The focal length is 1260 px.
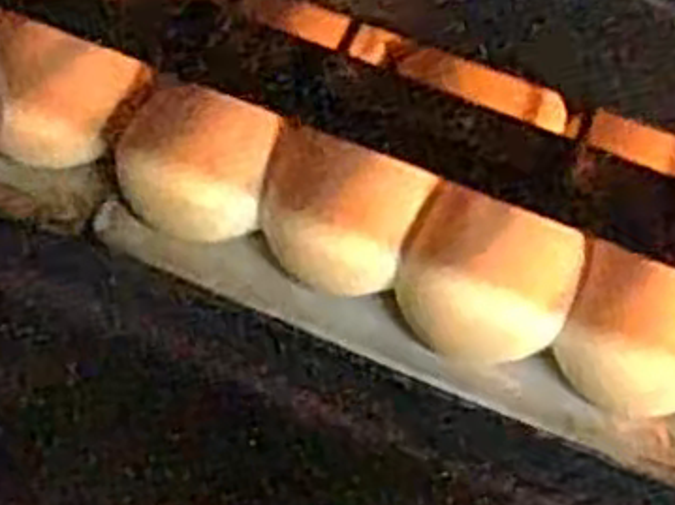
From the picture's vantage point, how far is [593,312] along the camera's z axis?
0.613m

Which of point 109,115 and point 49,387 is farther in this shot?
point 109,115

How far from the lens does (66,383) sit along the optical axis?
0.521m

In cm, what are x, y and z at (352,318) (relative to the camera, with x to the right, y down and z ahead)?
(0.8, 3.3, 64.6)

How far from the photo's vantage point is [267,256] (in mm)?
655

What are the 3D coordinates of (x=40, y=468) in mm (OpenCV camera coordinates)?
(-113, 82, 483)

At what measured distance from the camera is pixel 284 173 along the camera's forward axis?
63.9 cm

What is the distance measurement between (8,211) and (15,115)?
5.2 cm

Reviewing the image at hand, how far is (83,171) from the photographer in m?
0.695

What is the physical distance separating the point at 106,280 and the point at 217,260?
0.069 m

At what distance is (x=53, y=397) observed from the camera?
0.509m

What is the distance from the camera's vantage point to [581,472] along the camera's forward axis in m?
0.523

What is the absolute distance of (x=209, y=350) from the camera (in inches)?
21.72

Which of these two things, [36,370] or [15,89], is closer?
[36,370]

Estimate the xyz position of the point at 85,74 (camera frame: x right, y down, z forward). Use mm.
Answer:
(-133, -94, 658)

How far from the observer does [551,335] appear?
62.0cm

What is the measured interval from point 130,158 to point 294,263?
101 mm

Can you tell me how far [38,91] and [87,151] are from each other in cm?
4.1

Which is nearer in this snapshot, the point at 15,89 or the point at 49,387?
the point at 49,387

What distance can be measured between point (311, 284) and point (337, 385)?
0.371ft

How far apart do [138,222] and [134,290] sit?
6.8 centimetres
